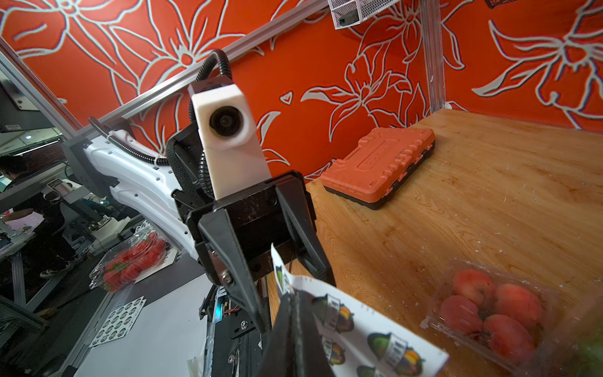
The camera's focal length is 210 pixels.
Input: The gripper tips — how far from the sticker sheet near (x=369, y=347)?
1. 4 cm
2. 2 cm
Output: 1. 4 cm
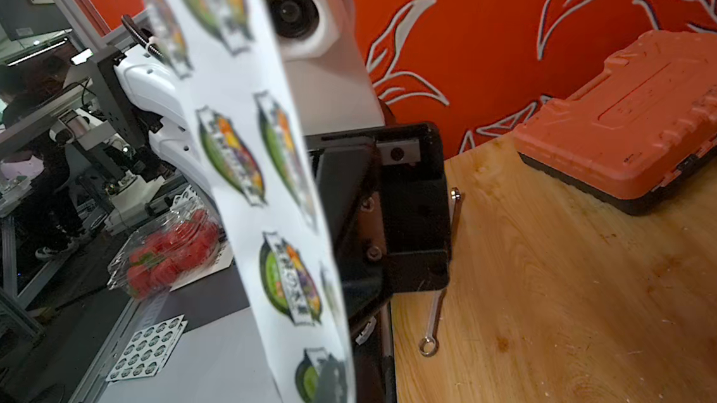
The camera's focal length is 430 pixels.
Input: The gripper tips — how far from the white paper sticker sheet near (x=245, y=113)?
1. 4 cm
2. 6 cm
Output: 2. 6 cm
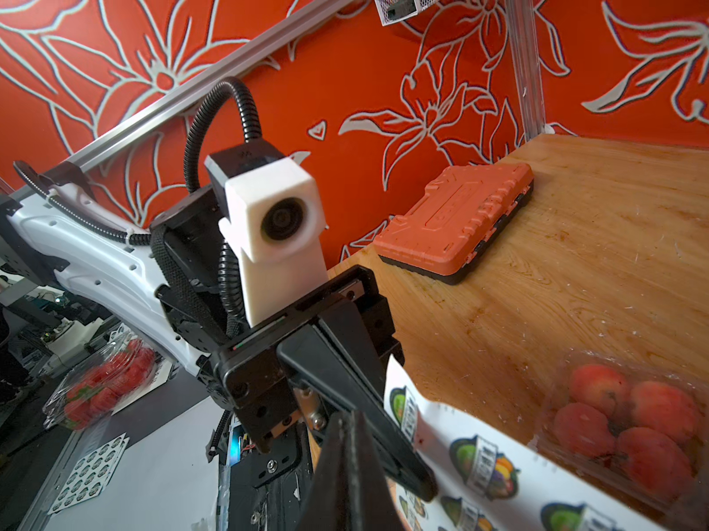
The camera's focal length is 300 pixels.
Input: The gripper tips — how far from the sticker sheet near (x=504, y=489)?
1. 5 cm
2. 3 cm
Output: 1. 5 cm
